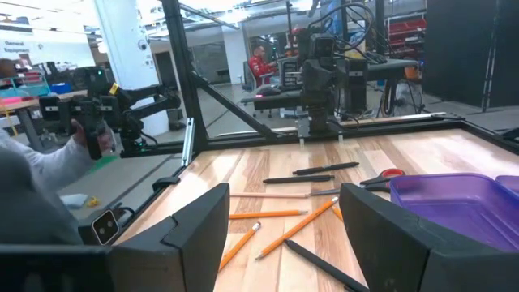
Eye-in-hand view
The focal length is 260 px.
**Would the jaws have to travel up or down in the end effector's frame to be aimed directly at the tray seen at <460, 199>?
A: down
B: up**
A

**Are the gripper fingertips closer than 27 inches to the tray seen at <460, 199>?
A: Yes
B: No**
A

